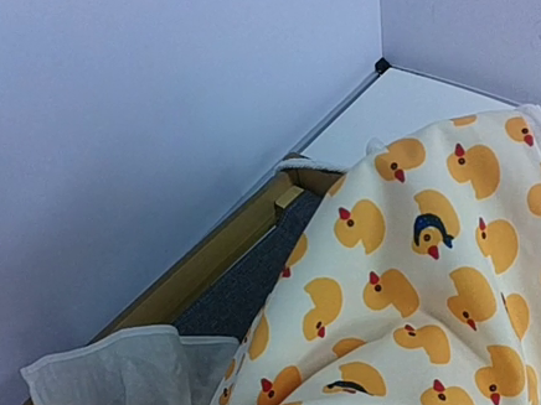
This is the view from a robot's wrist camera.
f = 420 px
<question>distance the cushion at 427,291 and pixel 446,169
[A] 2 centimetres
[B] 5 centimetres
[C] 3 centimetres
[D] 1 centimetre</question>
<answer>C</answer>
<question>Find the distance between pixel 9,128 and the camera.
[A] 7 centimetres
[B] 15 centimetres
[C] 31 centimetres
[D] 64 centimetres</question>
<answer>C</answer>
<question>how far pixel 21,15 from pixel 91,105
[A] 11 centimetres
[B] 5 centimetres</question>
<answer>A</answer>
